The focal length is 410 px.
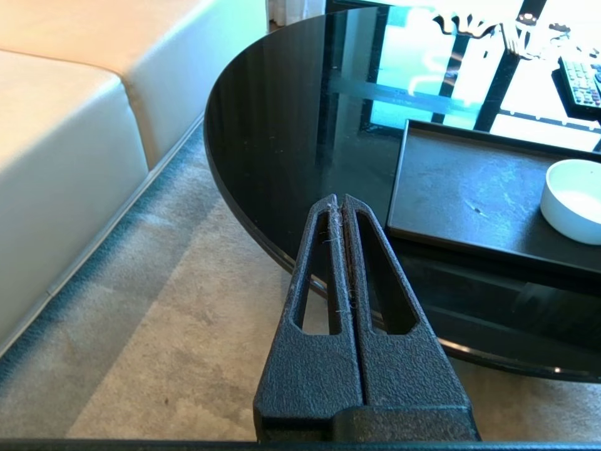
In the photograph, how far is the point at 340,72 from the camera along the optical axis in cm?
77.8

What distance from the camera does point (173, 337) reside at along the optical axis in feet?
2.87

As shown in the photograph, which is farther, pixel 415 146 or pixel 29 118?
pixel 29 118

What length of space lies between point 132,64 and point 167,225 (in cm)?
41.8

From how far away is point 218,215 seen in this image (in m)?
1.13

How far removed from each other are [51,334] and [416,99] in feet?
2.91

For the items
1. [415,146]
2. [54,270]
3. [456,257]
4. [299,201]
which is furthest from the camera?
[54,270]

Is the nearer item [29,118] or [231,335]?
[29,118]

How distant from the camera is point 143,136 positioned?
37.86 inches

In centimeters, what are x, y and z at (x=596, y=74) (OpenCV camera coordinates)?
(56.6, -28.8, 77.8)

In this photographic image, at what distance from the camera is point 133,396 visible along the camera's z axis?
784 mm

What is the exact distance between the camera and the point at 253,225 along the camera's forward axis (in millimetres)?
492

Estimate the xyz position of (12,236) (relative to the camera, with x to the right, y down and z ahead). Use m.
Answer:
(-0.458, 0.018, 0.650)

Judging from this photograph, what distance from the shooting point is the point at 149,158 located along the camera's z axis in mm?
1020

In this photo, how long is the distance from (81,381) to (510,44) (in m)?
1.15

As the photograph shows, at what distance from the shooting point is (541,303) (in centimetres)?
43.5

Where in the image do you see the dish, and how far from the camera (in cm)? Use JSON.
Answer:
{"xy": [596, 200], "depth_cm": 53.7}

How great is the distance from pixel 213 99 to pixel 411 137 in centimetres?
32.8
